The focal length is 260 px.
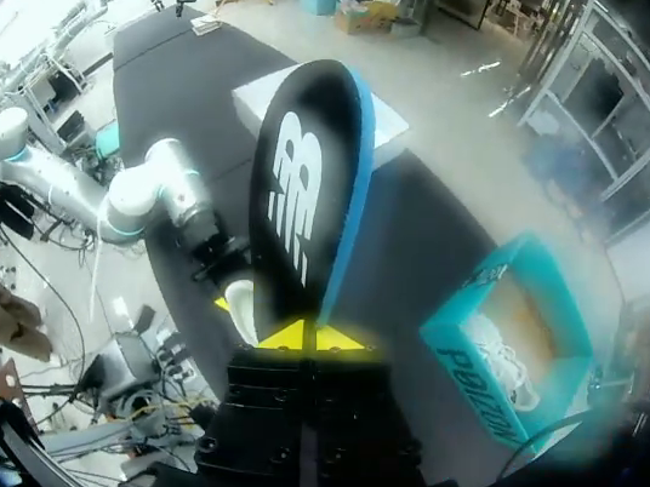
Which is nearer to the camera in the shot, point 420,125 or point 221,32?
point 221,32

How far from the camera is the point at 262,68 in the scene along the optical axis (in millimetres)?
742

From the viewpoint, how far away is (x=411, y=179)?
0.594 metres

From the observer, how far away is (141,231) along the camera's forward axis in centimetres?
44.0

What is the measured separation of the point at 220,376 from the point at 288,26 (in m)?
3.564

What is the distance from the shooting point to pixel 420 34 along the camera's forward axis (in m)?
2.436

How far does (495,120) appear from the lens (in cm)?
189.8

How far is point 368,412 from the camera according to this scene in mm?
66

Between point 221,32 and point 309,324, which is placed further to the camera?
point 221,32

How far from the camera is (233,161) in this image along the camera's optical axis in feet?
1.937

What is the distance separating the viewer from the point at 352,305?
487 millimetres

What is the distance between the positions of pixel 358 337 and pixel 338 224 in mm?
418

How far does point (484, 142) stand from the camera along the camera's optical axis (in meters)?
1.767

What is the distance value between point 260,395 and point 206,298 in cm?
46.3

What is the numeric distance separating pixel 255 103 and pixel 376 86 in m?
1.831

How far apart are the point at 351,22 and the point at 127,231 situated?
120.89 inches

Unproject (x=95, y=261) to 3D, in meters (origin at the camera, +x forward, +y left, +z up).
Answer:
(1.199, 1.531, -0.149)

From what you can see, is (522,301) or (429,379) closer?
(429,379)

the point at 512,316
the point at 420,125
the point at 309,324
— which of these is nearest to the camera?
the point at 309,324

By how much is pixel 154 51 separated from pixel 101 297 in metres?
1.509

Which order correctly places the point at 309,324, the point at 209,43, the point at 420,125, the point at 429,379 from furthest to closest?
1. the point at 420,125
2. the point at 209,43
3. the point at 429,379
4. the point at 309,324

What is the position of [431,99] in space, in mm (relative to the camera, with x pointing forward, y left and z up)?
(1903, -977, 1274)

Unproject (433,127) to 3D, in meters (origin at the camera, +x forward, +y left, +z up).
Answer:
(1.773, -0.883, 0.912)
